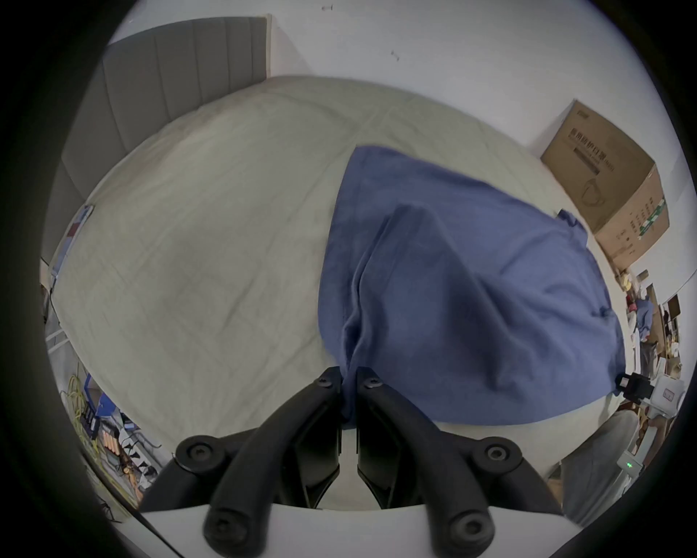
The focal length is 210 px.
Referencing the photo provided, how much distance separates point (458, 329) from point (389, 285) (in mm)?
66

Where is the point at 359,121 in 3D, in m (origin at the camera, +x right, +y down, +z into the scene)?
(0.019, -0.290, 0.305)

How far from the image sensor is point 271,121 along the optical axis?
0.901 feet

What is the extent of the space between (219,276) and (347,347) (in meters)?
0.108

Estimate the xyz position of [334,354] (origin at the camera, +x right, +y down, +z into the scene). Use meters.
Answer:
(-0.009, 0.047, 0.124)

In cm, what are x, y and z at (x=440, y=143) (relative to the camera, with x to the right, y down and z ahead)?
(17.6, -26.1, 31.3)

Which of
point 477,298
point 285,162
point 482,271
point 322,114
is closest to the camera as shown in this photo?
point 477,298

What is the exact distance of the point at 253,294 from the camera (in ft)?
0.441

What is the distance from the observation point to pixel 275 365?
0.116 metres

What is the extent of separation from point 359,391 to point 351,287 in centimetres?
7.7

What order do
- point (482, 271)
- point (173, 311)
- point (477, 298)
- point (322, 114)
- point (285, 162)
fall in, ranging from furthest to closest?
point (322, 114), point (285, 162), point (482, 271), point (477, 298), point (173, 311)

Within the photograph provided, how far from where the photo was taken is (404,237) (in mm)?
173

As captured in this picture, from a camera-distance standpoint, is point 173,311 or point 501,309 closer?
point 173,311

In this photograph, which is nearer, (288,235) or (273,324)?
(273,324)

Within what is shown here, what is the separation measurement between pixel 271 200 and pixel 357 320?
138 mm

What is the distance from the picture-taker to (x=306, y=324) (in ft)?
0.431

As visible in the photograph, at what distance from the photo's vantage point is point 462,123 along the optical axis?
480 millimetres

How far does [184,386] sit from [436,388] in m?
0.175

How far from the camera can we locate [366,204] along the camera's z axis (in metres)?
0.188

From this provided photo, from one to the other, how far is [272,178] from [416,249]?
0.540 feet

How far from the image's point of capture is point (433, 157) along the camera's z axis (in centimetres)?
27.1

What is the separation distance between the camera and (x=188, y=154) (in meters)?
0.215

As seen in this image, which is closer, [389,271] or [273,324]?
[273,324]
